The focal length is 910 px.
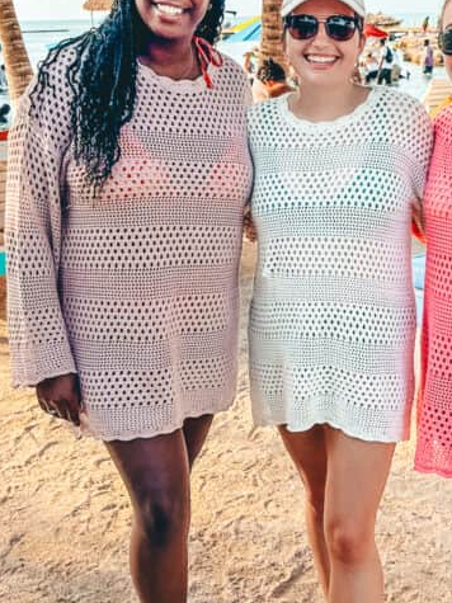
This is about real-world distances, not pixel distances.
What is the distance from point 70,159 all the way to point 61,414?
66 centimetres

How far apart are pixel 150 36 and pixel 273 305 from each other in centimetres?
80

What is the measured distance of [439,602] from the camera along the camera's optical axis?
3.11 m

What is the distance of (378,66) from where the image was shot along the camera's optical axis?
100 feet

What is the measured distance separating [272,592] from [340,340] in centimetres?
134

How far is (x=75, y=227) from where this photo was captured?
2354mm

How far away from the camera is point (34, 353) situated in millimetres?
2353

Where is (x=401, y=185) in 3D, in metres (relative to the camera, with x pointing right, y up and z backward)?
(0.44, 0.29, -2.25)

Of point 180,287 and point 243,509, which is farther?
point 243,509

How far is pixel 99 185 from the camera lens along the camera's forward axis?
230 centimetres

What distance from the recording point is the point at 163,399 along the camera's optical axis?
94.9 inches

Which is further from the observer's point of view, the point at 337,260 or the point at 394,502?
the point at 394,502

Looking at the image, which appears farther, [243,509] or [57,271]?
[243,509]

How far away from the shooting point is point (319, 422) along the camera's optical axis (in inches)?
91.1

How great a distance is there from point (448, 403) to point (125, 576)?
5.13 ft

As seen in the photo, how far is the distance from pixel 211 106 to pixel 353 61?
39cm

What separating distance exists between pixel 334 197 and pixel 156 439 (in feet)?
2.58

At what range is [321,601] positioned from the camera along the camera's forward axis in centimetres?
318

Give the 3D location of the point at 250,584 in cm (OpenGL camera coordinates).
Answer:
(9, -99, -331)

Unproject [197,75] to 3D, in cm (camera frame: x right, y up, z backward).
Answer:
(-8, 61, -245)

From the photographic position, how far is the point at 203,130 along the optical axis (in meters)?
2.35
